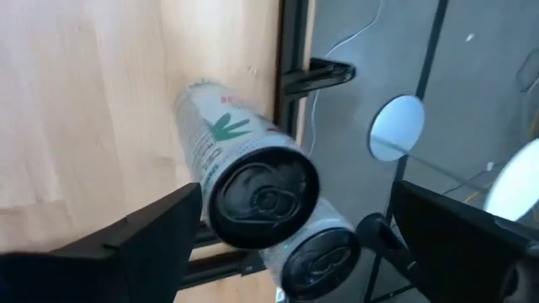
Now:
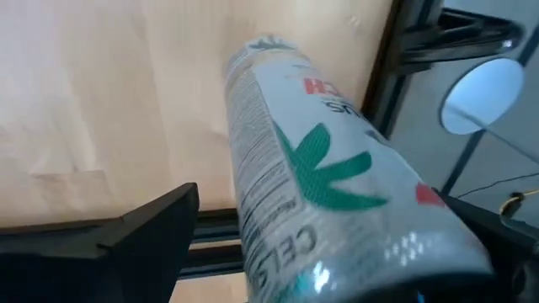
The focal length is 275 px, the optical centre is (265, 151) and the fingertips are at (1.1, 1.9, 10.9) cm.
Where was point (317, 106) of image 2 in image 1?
[226, 107]
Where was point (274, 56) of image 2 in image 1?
[204, 89]
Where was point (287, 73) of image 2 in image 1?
[211, 95]
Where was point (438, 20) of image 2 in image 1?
[309, 66]
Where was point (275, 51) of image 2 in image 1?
[205, 86]
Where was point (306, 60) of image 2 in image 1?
[224, 88]
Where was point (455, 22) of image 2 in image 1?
[317, 66]
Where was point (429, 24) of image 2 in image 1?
[299, 68]
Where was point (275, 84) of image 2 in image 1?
[204, 101]
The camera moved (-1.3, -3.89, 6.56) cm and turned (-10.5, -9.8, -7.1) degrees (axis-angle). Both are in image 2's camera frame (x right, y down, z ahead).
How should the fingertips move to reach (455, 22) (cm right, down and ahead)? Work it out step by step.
Match in image 1: (317, 66)
Lens distortion: small
Corrected for the turn = (317, 66) rotated by (10.5, 9.8, 7.1) degrees = (389, 12)
Parallax in x = 389 - 455 = -66 px
Pixels from centre = 389 - 265 = 124 px
Depth = (focal length · move right - pixels from centre · move ahead) / parallax = (275 · (-1.3) - 124 · 6.56) / (-66) = (-357.5 - 813.44) / (-66) = -1170.94 / (-66) = 17.7 cm
Right of the camera ≈ 12.4 cm
Down from the camera ≈ -8.5 cm
Offset = (right, down, depth) - fingertips = (12.4, -8.5, 17.7) - (1.1, 1.9, 10.9) = (11.3, -10.4, 6.8) cm
If I closed now, would that point be between the fingertips? no
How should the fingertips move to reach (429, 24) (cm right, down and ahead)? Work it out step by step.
Match in image 1: (299, 68)
Lens distortion: small
Corrected for the turn = (299, 68) rotated by (10.5, 9.8, 7.1) degrees = (368, 13)
Parallax in x = 368 - 429 = -61 px
Pixels from centre = 368 - 265 = 103 px
Depth = (focal length · move right - pixels from centre · move ahead) / parallax = (275 · (-1.3) - 103 · 6.56) / (-61) = (-357.5 - 675.68) / (-61) = -1033.18 / (-61) = 16.9 cm
Right of the camera ≈ 10.2 cm
Down from the camera ≈ -7.9 cm
Offset = (right, down, depth) - fingertips = (10.2, -7.9, 16.9) - (1.1, 1.9, 10.9) = (9.1, -9.8, 6.0) cm
If I closed now, would that point be between the fingertips? no
